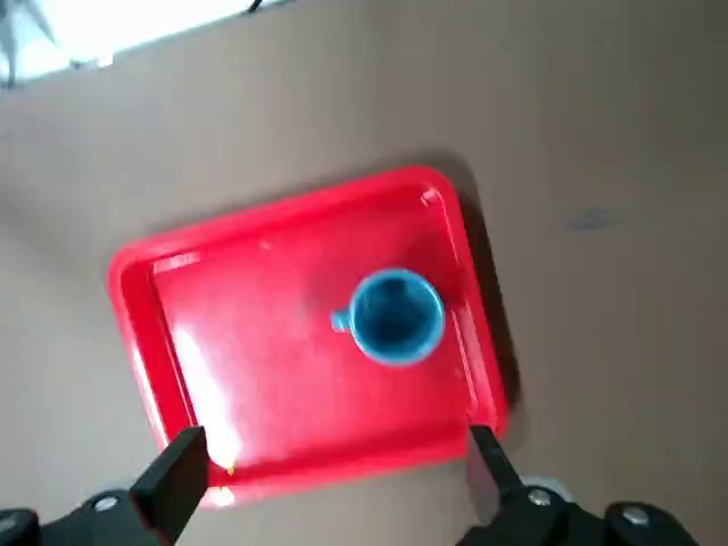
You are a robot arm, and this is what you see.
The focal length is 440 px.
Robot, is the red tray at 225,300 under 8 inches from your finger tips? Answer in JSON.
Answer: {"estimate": false}
